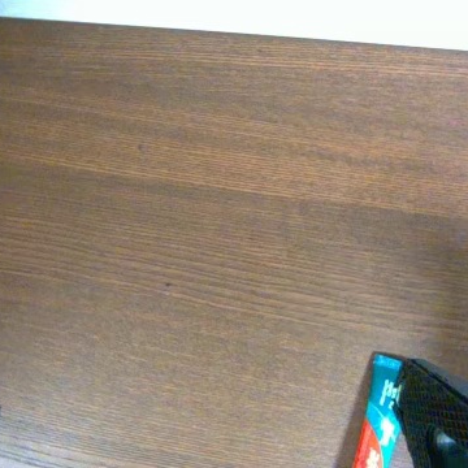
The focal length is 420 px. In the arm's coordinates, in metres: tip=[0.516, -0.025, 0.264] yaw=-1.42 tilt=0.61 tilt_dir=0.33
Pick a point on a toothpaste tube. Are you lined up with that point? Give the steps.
Toothpaste tube: pixel (382, 427)
Spot straight below the gripper: (236, 320)
Error right in the picture: about 0.113 m
Error up in the picture: about -0.079 m
Picture right, in the arm's axes = (cos(yaw), sin(yaw)) = (cos(-1.42), sin(-1.42)) = (0.150, -0.989)
Picture up, in the arm's axes = (-sin(yaw), cos(yaw)) = (0.989, 0.150)
Move = error right * picture right + error up * picture up = 0.113 * (0.150, -0.989) + (-0.079) * (0.989, 0.150) = (-0.061, -0.124) m
Goal = tip + move = (0.516, -0.025) + (-0.061, -0.124) = (0.455, -0.149) m
Length of the move = sqrt((-0.061)^2 + (-0.124)^2) = 0.138 m
Lined up (within 0.02 m)? 0.138 >= 0.02, so no
